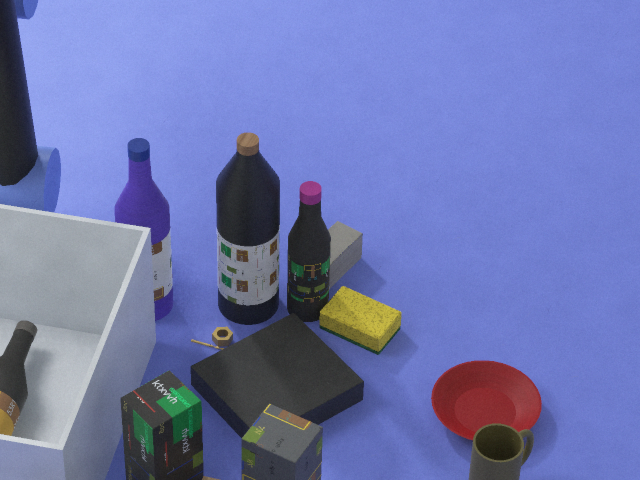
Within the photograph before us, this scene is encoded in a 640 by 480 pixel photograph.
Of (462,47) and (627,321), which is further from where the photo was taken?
(462,47)

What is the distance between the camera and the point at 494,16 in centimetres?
341.3

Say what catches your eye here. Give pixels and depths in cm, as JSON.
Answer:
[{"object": "nut", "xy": [222, 332], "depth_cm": 284.9}, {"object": "sponge", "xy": [360, 320], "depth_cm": 283.4}]

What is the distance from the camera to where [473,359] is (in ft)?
9.287

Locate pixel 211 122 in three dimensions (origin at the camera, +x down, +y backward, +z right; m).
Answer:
(-0.187, -3.194, -0.173)

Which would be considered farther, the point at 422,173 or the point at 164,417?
the point at 422,173

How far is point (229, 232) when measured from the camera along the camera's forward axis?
9.042 ft

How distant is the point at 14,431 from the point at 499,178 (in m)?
0.873

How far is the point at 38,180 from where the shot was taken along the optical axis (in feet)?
9.240

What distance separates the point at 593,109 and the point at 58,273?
961mm

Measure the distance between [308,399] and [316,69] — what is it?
0.765 meters

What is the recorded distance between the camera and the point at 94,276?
2767 millimetres

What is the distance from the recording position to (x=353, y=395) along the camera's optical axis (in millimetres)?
2747

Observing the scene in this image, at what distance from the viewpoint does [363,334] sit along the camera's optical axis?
2.821m

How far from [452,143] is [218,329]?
55.6cm

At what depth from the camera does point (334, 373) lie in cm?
275.1

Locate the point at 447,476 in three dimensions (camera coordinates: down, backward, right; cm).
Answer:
(31.5, -267.4, 17.0)

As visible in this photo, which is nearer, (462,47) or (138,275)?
(138,275)
